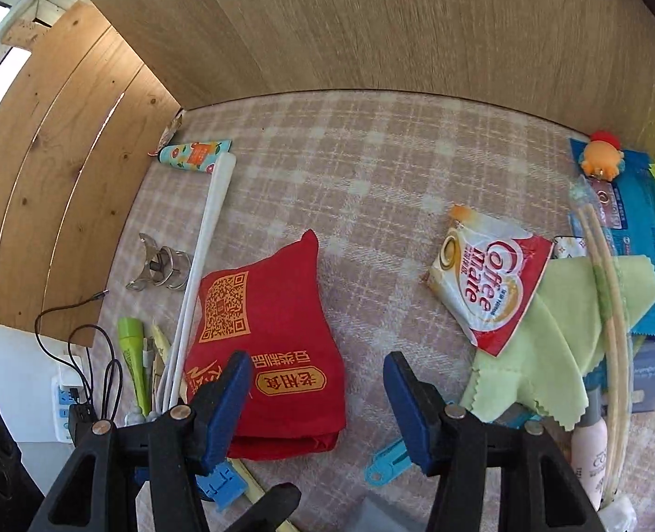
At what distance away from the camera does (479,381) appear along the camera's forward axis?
11.0 centimetres

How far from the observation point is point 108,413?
0.250 m

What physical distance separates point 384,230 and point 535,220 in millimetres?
89

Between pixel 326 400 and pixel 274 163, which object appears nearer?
pixel 326 400

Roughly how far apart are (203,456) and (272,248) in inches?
5.80

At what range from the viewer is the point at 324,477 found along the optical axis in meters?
0.137

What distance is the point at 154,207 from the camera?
280mm

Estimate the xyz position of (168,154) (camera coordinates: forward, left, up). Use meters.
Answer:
(0.263, 0.174, 0.126)

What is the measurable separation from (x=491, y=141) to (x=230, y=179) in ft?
0.664

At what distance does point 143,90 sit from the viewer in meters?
0.276

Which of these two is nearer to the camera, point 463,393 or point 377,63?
point 463,393

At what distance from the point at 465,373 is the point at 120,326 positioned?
0.935 ft

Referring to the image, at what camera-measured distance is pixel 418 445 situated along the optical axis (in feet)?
0.224

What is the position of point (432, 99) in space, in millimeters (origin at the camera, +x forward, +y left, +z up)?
(168, -75, 119)

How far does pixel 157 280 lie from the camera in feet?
0.730

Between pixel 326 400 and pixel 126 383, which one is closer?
pixel 326 400

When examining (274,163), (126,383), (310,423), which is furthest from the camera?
(126,383)

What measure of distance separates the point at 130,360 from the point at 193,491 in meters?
0.223

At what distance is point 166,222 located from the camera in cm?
25.9

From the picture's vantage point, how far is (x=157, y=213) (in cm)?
27.3

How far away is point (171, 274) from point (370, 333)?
16.7cm

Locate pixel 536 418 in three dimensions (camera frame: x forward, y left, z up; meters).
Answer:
(0.093, -0.099, -0.069)

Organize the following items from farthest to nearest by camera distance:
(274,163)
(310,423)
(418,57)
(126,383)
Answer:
(126,383), (274,163), (418,57), (310,423)
